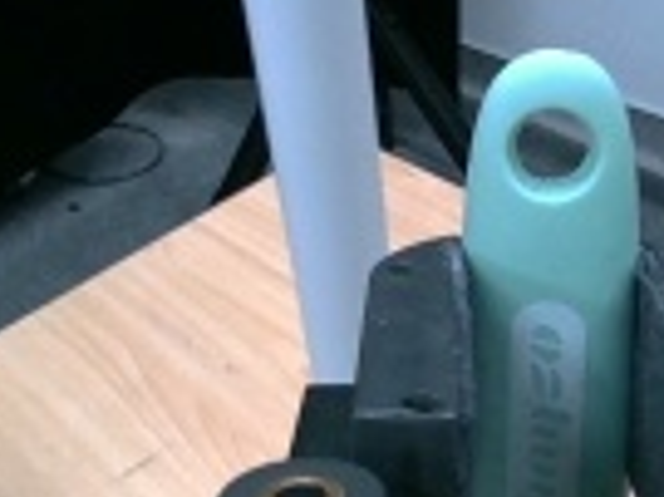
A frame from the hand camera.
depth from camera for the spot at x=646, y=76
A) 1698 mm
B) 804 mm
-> A
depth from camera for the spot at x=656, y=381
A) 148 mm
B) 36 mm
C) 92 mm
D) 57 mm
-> C
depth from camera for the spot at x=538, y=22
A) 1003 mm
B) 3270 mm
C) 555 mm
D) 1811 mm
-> D
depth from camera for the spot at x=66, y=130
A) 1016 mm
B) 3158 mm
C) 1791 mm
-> C
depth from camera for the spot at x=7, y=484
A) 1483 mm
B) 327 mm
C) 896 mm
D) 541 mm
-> D
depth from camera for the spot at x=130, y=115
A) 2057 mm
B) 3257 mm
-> A
